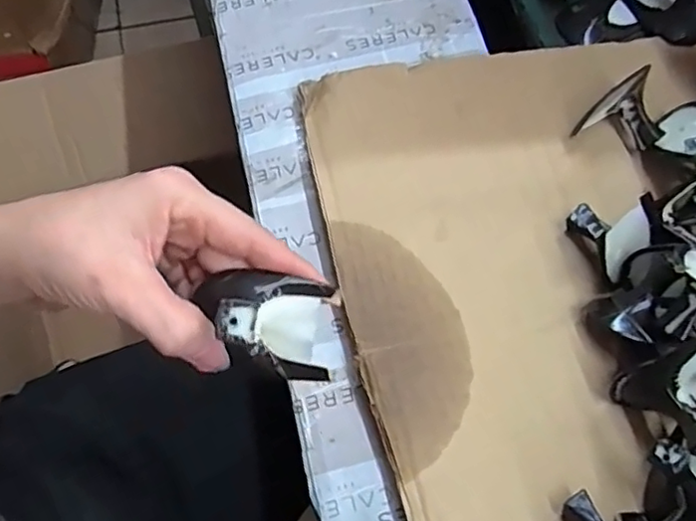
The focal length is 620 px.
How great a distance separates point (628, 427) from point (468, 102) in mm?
237

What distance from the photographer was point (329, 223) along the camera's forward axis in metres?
0.39

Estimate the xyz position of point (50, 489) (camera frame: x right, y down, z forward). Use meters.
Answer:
(-0.163, 0.126, 0.338)

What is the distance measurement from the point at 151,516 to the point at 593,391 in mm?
282

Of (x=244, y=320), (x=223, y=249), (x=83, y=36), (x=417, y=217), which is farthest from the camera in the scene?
(x=83, y=36)

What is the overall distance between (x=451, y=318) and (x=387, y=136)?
0.13 m

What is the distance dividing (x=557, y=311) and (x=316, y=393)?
0.16 m

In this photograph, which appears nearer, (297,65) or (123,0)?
(297,65)

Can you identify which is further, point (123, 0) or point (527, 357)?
point (123, 0)

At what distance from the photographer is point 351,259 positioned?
1.255 feet

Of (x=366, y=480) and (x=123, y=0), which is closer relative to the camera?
(x=366, y=480)

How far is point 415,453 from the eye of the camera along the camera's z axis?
0.34 metres

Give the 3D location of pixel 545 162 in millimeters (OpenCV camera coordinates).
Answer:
(137, -68, 427)

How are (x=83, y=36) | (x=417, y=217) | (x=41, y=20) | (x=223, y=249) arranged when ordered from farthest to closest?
(x=83, y=36), (x=41, y=20), (x=417, y=217), (x=223, y=249)

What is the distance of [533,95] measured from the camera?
0.45 metres

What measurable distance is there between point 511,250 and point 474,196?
0.04 m

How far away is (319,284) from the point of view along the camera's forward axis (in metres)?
0.28

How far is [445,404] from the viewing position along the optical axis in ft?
1.17

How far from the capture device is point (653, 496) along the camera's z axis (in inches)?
13.50

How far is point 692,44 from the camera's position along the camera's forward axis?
0.48 meters

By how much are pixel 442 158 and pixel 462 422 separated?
0.576 ft

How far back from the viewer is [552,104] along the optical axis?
442mm

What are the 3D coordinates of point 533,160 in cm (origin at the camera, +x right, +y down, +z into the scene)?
(12.8, -6.9, 42.6)
